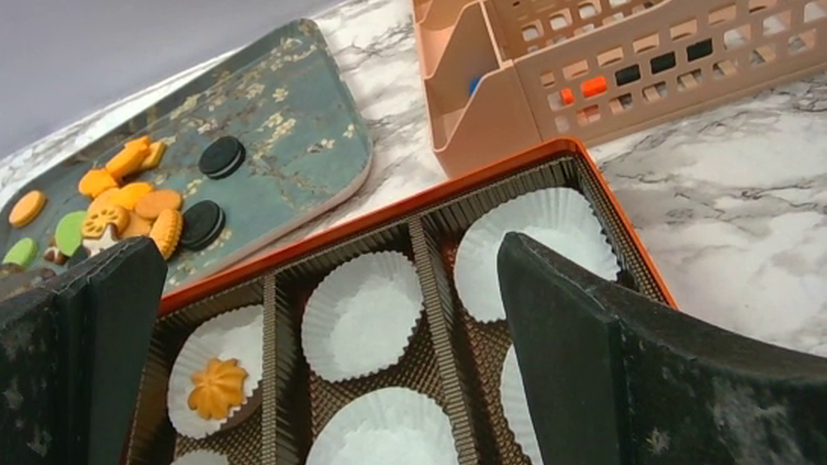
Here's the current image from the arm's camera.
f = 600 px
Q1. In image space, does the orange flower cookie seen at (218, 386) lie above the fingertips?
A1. No.

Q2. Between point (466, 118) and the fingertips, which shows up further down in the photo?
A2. In the photo, the fingertips appear further down.

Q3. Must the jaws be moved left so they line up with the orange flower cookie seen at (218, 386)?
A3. Yes

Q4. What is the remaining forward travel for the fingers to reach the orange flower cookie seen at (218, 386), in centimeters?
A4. That'd be 6.4 cm.

